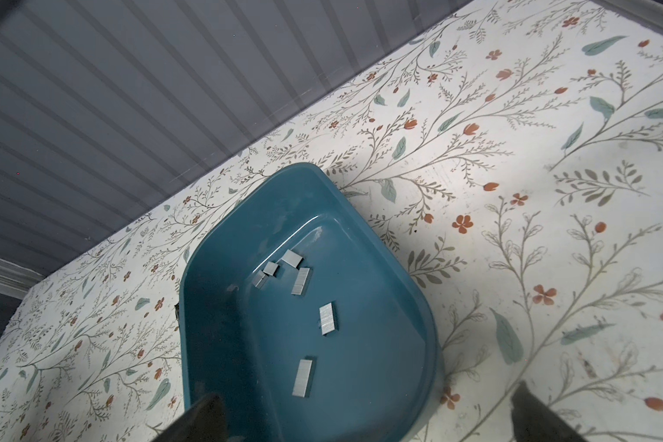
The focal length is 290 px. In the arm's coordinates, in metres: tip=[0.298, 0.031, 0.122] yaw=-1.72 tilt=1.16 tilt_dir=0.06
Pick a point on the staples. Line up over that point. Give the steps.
Staples: at (327, 318)
Spot straight below the gripper: (447, 440)
Error right in the image ≈ -0.086 m
Error up in the image ≈ 0.085 m
Image right, in the arm's axes = (cos(yaw), sin(yaw)) = (cos(-1.72), sin(-1.72)) = (-0.149, -0.989)
Image up, in the arm's axes = (-sin(yaw), cos(yaw)) = (0.989, -0.149)
Move = error right × image right + error up × image up = -0.086 × (-0.149, -0.989) + 0.085 × (0.989, -0.149) = (0.097, 0.072) m
Goal = tip + move = (0.298, 0.031) + (0.097, 0.072) = (0.395, 0.103) m
Length of the move = √(0.097² + 0.072²) = 0.121 m
Lined up before the move (within 0.02 m)? 0.121 ≥ 0.02, so no
